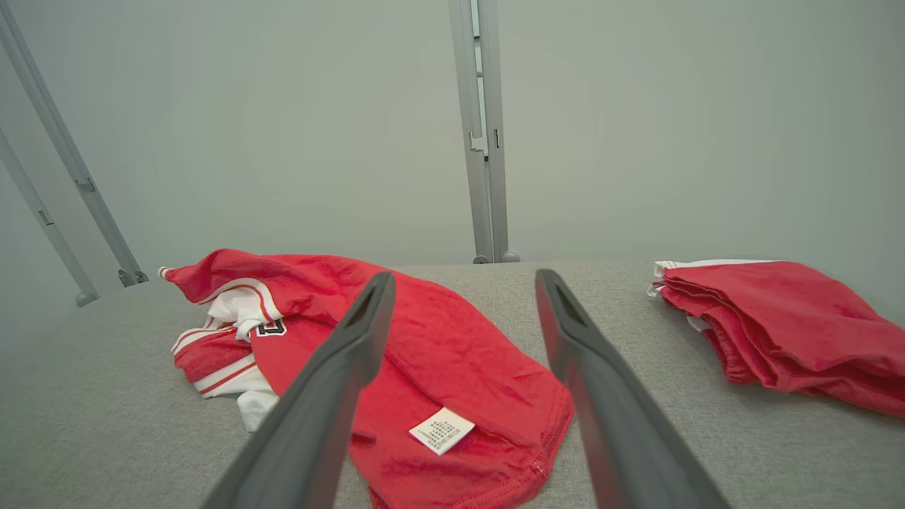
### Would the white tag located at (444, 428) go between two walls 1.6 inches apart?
Yes.

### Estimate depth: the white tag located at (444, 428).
8.5 inches.

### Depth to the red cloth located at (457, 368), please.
9.7 inches.

